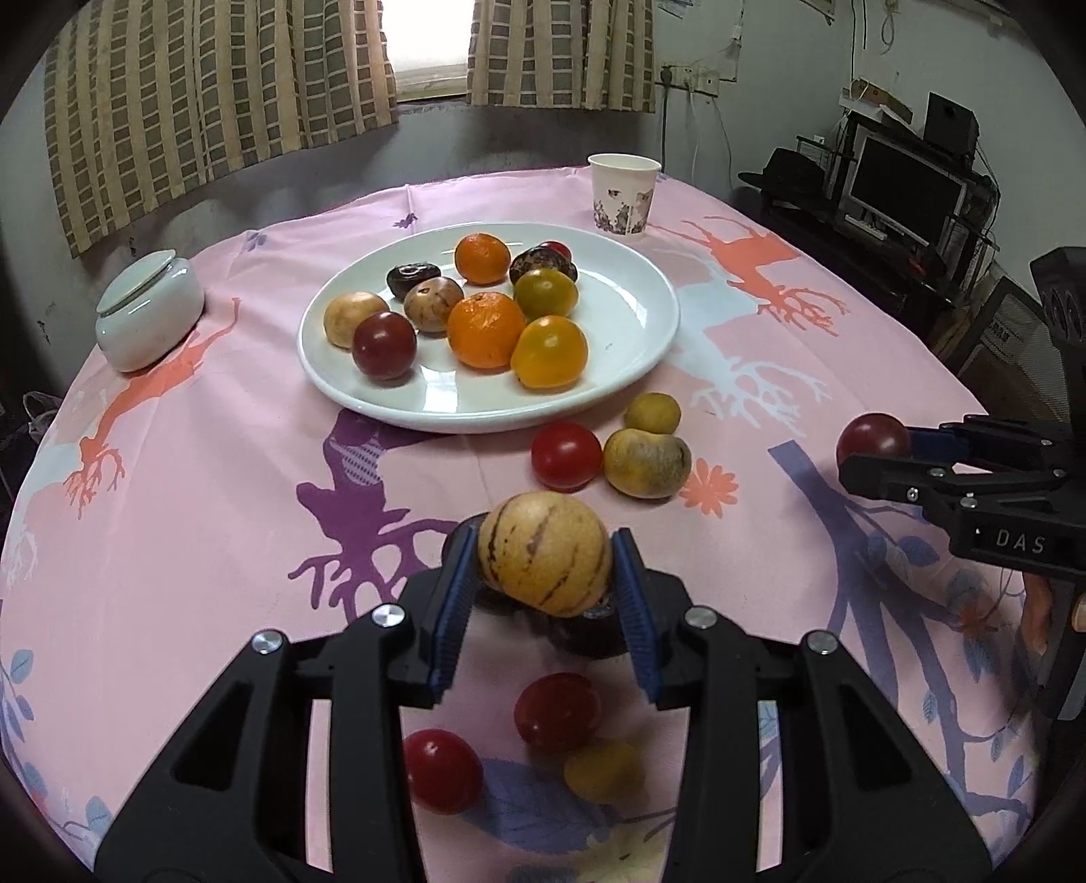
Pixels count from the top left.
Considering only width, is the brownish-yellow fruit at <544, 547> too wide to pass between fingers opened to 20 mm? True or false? True
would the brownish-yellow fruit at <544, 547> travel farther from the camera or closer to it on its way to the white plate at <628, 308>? Farther
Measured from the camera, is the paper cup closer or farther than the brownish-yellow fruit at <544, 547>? Farther
